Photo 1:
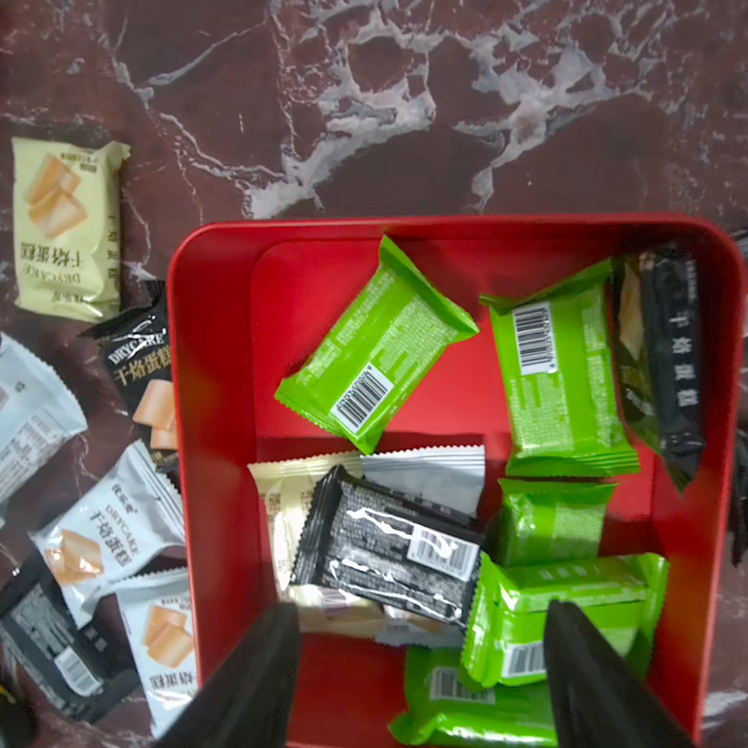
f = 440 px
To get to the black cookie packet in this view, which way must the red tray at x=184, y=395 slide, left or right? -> Right
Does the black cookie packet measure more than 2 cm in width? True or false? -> True
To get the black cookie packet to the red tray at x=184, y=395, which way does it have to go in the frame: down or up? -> Up
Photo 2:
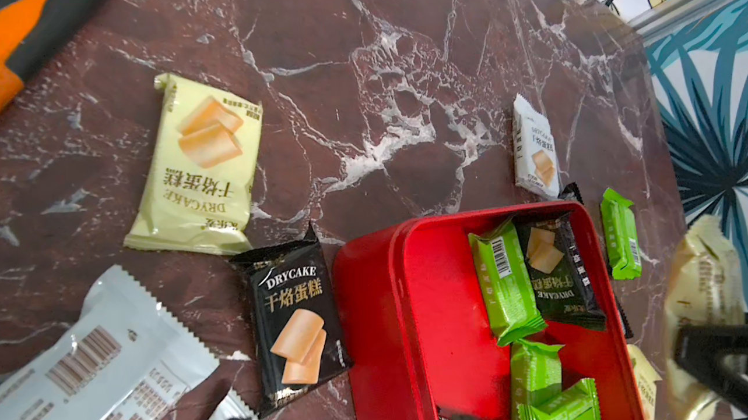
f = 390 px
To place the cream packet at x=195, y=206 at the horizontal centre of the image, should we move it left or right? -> Right
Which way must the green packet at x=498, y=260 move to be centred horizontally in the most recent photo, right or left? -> Left
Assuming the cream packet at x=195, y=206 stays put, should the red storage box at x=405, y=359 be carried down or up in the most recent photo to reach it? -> Up
